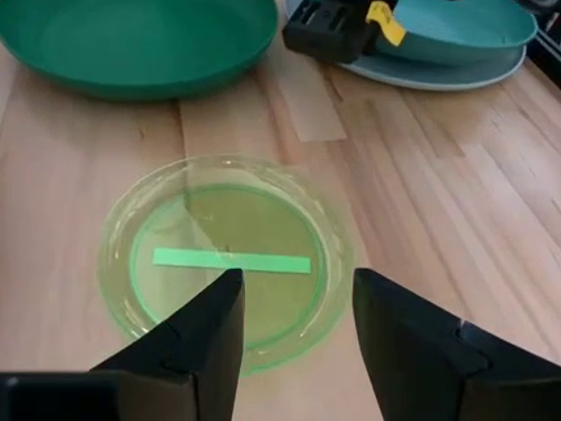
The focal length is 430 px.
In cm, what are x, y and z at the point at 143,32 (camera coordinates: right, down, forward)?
(-13.3, -17.3, 40.8)

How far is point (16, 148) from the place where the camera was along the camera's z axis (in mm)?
302

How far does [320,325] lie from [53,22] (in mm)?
366

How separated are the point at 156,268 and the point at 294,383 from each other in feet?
0.34

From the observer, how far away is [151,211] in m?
0.28

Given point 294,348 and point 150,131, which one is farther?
point 150,131

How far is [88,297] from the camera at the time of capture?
0.24m

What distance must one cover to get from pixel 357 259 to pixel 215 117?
0.541 feet

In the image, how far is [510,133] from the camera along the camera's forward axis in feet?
1.25

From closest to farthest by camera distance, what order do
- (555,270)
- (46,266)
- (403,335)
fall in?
(403,335), (46,266), (555,270)

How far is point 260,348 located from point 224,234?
0.08 metres

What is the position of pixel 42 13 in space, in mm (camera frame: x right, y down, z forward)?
(-221, -182, 384)

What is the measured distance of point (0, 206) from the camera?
10.60 inches

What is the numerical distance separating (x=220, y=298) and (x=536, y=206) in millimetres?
319

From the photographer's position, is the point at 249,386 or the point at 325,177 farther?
the point at 325,177

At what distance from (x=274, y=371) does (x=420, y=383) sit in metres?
0.17

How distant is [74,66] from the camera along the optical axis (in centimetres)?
36.0

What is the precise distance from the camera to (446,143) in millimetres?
362

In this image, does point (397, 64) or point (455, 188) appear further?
point (397, 64)

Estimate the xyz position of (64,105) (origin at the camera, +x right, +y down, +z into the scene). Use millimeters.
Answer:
(-174, -85, 337)

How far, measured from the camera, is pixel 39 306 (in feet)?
0.76

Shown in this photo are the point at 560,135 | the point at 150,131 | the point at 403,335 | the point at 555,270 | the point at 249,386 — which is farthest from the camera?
the point at 560,135

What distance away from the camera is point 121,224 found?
0.27m
